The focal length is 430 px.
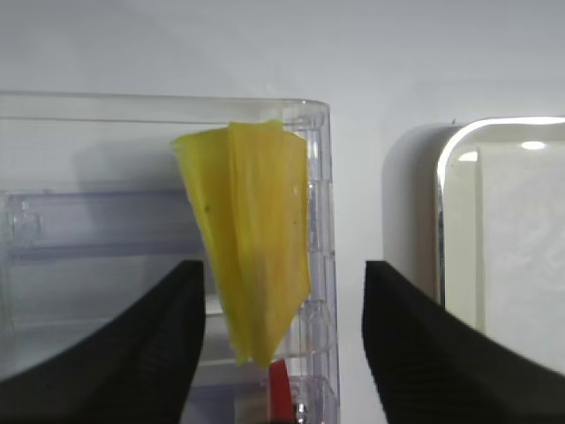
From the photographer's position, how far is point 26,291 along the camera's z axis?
9.17 inches

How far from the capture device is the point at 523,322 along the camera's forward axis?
247 mm

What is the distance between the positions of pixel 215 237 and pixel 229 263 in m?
0.01

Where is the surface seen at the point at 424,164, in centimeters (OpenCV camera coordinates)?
(7.9, -1.5, 24.4)

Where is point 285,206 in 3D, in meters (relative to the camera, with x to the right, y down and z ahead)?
(0.001, 0.006, 0.176)

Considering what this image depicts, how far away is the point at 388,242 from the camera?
0.24 meters

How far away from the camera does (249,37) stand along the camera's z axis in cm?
23.6

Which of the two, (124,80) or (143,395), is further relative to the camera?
(124,80)

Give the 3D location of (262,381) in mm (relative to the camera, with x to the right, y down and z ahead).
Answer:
(-12, 105, 242)

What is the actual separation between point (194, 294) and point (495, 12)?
23.3 cm

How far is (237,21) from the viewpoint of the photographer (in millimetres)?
236

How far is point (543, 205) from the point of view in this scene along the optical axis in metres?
0.25

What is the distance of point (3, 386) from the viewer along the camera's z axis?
0.06 meters

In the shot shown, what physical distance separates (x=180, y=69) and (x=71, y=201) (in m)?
0.09

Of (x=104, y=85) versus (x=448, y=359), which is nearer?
(x=448, y=359)

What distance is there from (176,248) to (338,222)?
0.298ft

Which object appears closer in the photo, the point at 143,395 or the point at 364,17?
the point at 143,395

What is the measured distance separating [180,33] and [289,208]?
0.12 metres

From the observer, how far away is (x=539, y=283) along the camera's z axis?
0.25m

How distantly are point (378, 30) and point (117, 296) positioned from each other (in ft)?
0.67

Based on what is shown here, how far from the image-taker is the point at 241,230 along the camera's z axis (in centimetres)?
15.5
